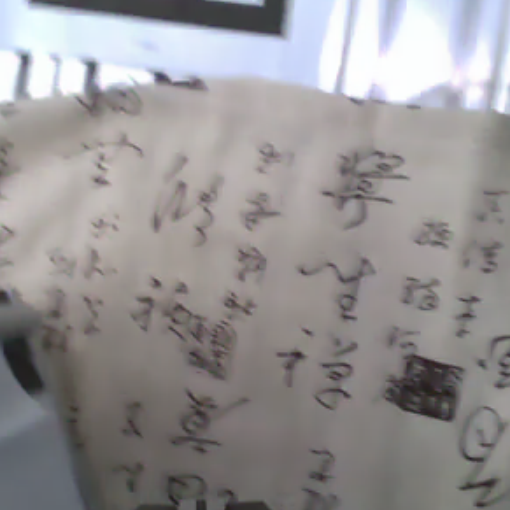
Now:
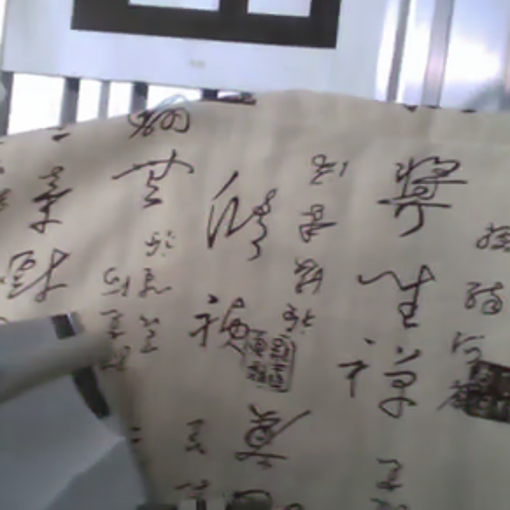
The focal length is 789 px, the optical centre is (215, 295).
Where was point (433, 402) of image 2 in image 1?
[368, 395]
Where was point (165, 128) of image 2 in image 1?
[115, 110]
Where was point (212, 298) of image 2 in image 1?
[156, 282]
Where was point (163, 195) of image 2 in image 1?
[112, 177]
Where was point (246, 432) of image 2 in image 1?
[183, 417]
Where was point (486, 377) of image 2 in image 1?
[420, 372]
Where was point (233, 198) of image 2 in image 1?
[181, 184]
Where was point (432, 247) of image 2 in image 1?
[372, 241]
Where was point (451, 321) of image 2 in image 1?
[388, 315]
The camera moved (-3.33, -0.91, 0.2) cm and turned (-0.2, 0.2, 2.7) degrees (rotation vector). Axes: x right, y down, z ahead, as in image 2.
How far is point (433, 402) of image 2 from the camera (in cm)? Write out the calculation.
Same point in image 1: (368, 395)
Lens distortion: small
Without the rotation = (368, 395) rotated by (0.2, -0.2, -2.7) degrees = (370, 385)
Shift in x = 370 - 433 = -63 px
Pixels from centre = 370 - 215 = 155 px
Depth = (focal length * move right - pixels from centre * move ahead) / shift = (789 * (-3.33) - 155 * 0.2) / (-63) = (-2627.37 - 31) / (-63) = -2658.37 / (-63) = 42.2 cm
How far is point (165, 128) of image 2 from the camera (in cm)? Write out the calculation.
Same point in image 1: (115, 110)
Lens distortion: small
Without the rotation = (115, 110) rotated by (0.2, -0.2, -2.7) degrees = (103, 112)
Shift in x = 103 - 165 = -62 px
Pixels from centre = 103 - 215 = -112 px
Depth = (focal length * move right - pixels from centre * move ahead) / shift = (789 * (-3.33) - (-112) * 0.2) / (-62) = (-2627.37 - (-22.4)) / (-62) = -2604.97 / (-62) = 42.0 cm
